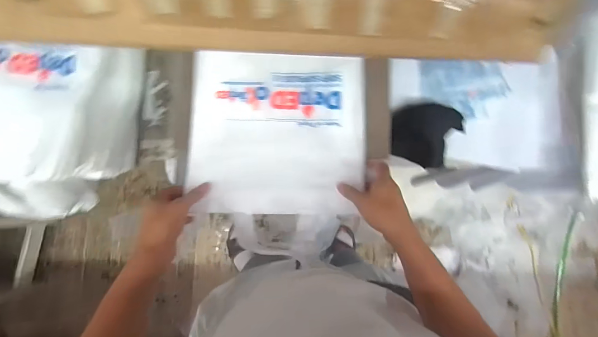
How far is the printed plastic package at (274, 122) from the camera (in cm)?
54.4
